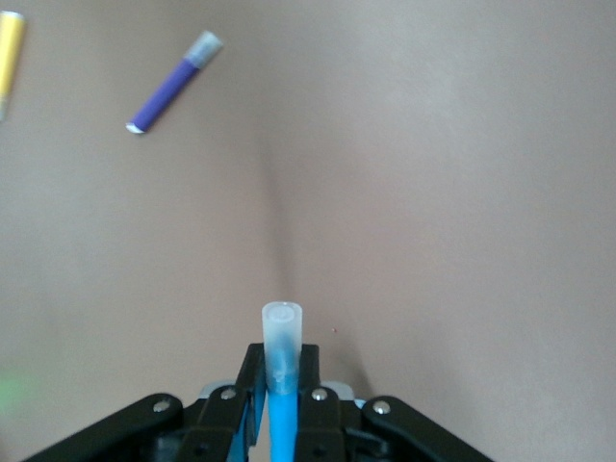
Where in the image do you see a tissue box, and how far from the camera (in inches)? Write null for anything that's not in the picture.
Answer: null
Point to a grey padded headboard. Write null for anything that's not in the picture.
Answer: null
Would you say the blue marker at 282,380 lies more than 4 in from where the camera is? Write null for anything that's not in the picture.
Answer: yes
